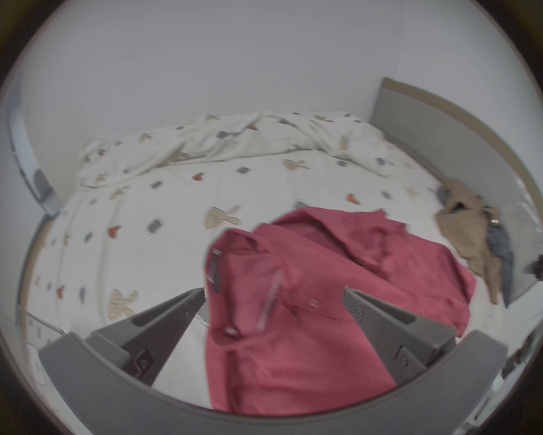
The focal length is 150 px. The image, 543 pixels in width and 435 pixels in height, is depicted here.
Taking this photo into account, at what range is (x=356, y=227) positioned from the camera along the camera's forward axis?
228 millimetres

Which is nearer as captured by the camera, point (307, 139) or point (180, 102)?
point (307, 139)

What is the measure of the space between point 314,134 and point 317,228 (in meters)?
0.43

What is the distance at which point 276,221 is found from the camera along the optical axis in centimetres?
25.7

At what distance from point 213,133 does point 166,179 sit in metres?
0.22

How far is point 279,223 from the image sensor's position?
0.26 m

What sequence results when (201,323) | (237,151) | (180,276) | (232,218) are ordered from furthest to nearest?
(237,151) → (232,218) → (180,276) → (201,323)

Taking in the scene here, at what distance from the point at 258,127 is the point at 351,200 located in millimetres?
432

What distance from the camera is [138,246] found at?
24.3 centimetres

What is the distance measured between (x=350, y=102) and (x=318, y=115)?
0.32 meters

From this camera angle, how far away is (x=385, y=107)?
2.310 feet

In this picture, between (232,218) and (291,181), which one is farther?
(291,181)

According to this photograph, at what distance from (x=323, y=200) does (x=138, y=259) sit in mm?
427

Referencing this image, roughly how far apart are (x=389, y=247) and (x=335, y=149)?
1.307ft

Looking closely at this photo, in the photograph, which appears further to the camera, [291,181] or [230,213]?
[291,181]

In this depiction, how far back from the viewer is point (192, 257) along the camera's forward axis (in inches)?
9.44

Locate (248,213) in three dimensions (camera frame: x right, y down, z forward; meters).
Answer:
(-0.048, -0.011, 0.313)

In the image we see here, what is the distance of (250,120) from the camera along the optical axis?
0.52 metres

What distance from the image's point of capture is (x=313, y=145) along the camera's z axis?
20.23 inches

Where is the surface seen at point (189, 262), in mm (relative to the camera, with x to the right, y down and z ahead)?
(-145, 79, 234)

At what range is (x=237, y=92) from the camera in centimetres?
61.6

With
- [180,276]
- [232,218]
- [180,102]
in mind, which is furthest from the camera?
[180,102]

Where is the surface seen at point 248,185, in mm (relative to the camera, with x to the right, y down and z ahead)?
(-60, -87, 376)
